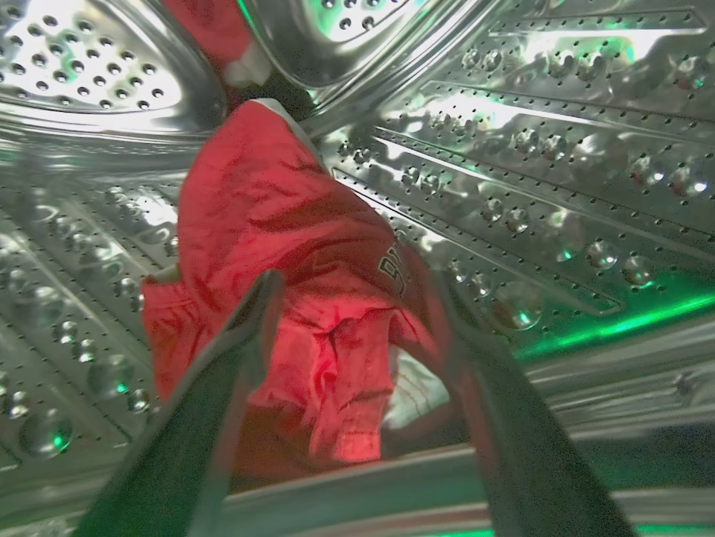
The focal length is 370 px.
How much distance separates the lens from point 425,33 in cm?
24.9

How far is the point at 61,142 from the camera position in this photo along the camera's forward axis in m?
0.247

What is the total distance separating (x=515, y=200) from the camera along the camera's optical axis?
0.208m

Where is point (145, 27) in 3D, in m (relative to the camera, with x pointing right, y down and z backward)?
(-0.127, -0.145, -0.211)

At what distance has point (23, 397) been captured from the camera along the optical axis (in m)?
0.197

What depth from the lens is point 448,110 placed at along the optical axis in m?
0.250

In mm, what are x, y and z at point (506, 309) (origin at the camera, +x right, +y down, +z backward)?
(83, 23, -201)

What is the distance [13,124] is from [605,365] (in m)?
0.371

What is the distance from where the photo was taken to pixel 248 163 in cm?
22.3

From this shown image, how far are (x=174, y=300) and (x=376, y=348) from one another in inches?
5.14

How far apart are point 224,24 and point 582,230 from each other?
0.788 ft

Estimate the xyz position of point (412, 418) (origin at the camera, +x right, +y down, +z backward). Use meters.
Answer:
(0.023, 0.061, -0.151)

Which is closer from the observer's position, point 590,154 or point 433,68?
point 590,154

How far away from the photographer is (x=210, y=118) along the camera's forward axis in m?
0.277

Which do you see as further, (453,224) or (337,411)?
(453,224)

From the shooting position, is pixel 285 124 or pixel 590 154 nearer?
pixel 590 154

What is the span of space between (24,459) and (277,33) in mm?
286

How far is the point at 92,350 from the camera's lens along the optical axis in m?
0.220

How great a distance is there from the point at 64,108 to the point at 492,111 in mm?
283

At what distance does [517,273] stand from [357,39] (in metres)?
0.193

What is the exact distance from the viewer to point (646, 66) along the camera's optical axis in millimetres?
164
